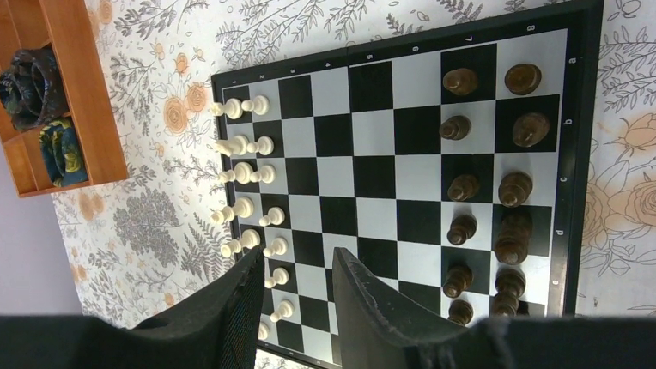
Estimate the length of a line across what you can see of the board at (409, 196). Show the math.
Real size ≈ 28.5 cm
Opposite edges: (233, 232), (588, 160)
Size in pixels = √((588 - 233)² + (232 - 160)²) = 362 px
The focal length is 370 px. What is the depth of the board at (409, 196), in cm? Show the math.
Distance = focal length × real size / size in pixels = 370 × 28.5 / 362 = 29.1 cm
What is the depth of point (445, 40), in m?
0.224
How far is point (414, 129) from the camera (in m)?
0.248
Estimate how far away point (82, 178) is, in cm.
45.5
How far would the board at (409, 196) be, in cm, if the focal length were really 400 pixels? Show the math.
Distance = focal length × real size / size in pixels = 400 × 28.5 / 362 = 31.5 cm
